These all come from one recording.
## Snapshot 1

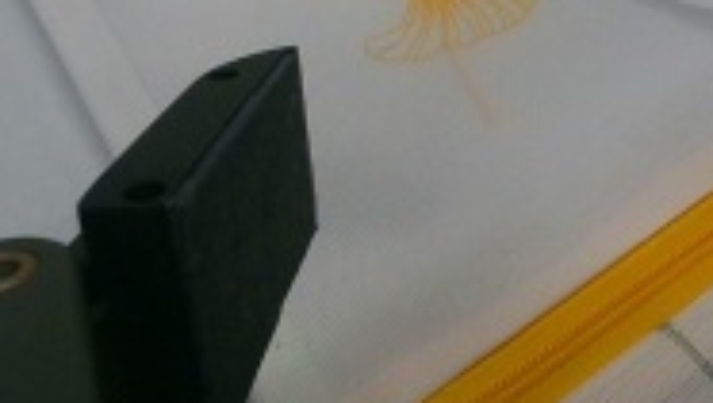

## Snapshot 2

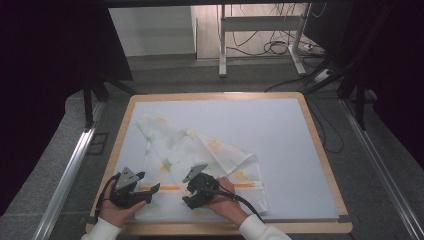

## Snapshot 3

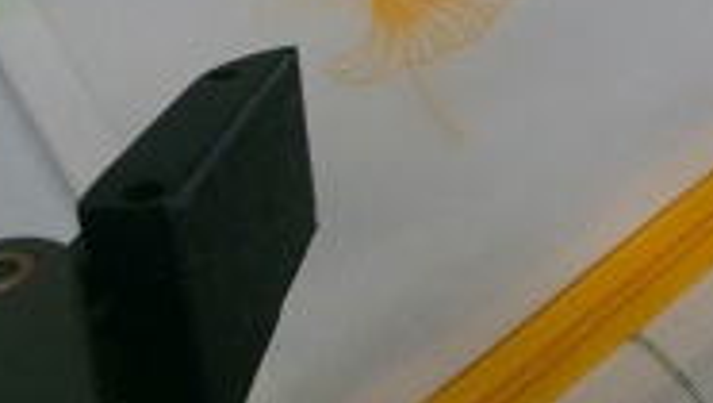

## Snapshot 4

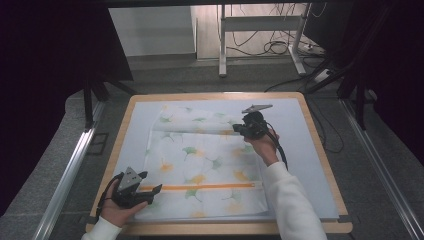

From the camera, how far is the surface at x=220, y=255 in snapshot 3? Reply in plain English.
It's 8 centimeters away.
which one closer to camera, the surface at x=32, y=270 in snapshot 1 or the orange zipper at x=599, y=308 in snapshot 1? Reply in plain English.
Going with the surface at x=32, y=270 in snapshot 1.
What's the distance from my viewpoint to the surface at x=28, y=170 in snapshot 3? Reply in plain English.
It's 16 centimeters away.
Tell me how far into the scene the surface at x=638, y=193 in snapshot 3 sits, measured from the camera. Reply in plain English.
Depth: 14 centimeters.
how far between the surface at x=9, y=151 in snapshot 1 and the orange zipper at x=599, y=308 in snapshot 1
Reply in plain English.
The distance is about 11 centimeters.
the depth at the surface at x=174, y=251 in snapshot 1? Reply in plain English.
Looks like 8 centimeters.
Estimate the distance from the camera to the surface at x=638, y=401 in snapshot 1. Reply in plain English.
The depth is 12 centimeters.
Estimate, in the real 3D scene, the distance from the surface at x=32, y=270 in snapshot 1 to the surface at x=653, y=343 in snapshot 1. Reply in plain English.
Roughly 9 centimeters.
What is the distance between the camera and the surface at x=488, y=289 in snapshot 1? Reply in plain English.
Looks like 13 centimeters.
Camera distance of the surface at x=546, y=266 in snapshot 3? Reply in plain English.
About 13 centimeters.
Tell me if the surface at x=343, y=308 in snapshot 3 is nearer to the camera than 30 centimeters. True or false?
True
